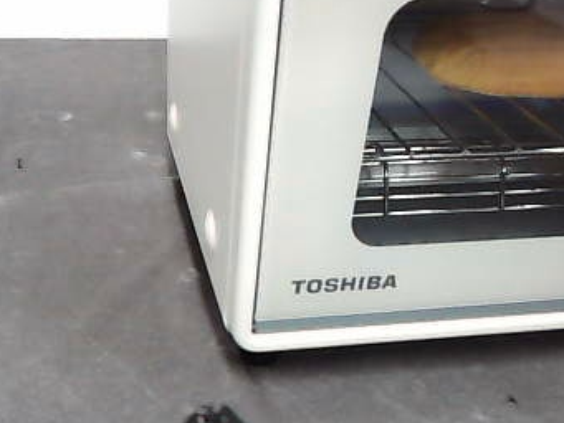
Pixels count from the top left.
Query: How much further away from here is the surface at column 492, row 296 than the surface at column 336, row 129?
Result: 53mm
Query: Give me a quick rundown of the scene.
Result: A white Toshiba toaster oven sits on a dark grey surface, with only its lower left part in frame. Through the door window there's a wire rack with a rounded yellow-brown item on it. A small part of something black shows at the bottom edge of the photo.
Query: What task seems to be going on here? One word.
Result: Cooking
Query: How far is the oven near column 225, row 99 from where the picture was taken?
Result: 273mm
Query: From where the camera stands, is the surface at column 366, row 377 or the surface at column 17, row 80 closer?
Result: the surface at column 366, row 377
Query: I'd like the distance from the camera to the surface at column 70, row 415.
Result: 278mm
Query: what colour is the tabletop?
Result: Dark grey
